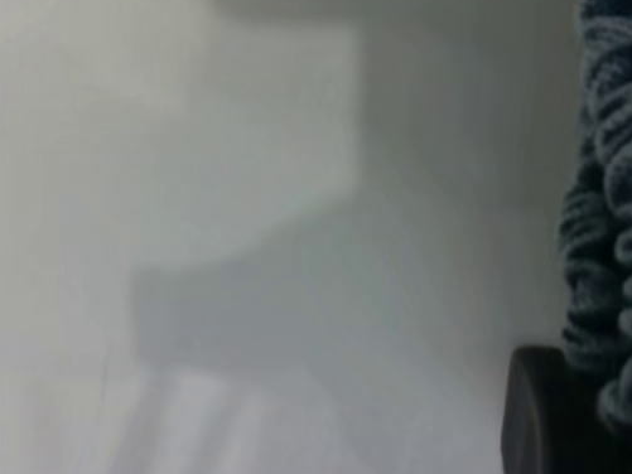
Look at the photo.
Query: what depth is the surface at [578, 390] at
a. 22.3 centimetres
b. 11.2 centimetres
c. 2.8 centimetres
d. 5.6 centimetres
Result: b
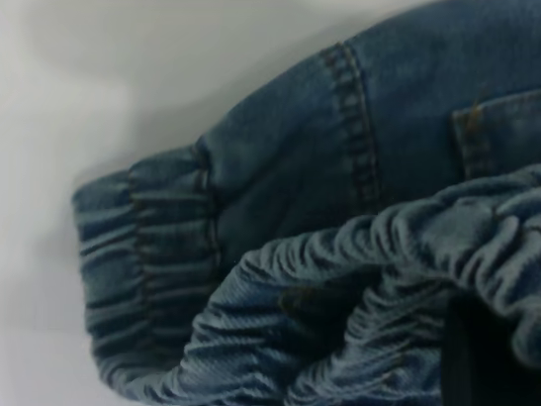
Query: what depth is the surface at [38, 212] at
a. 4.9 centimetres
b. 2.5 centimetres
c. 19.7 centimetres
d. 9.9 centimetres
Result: c
